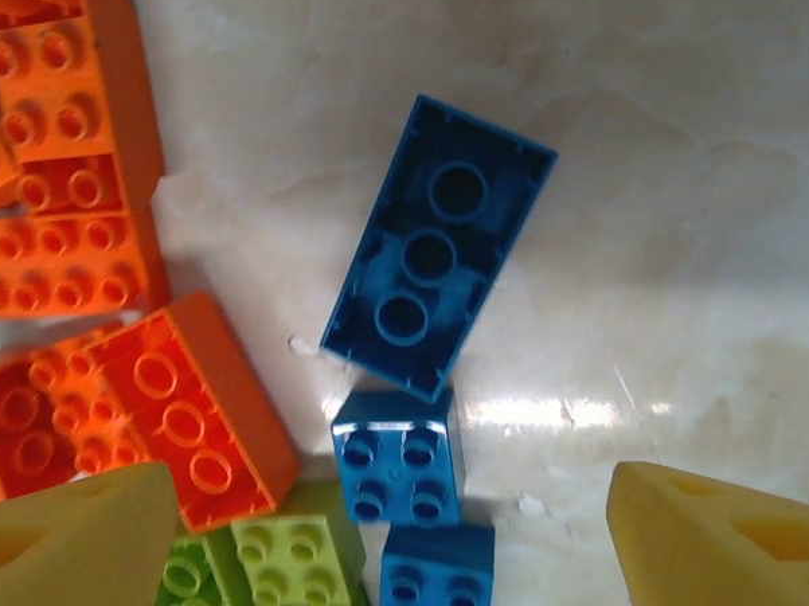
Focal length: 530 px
To tow the green lego at pixel (281, 566) closer to the centre of the photo, which side of it should the rope be tied to, left or right?
A: right
B: left

A

Which way would a fan aimed from the upturned blue lego at pixel (438, 264) at the green lego at pixel (281, 566) push the air, left or right as seen by the camera?
A: left
B: right

A

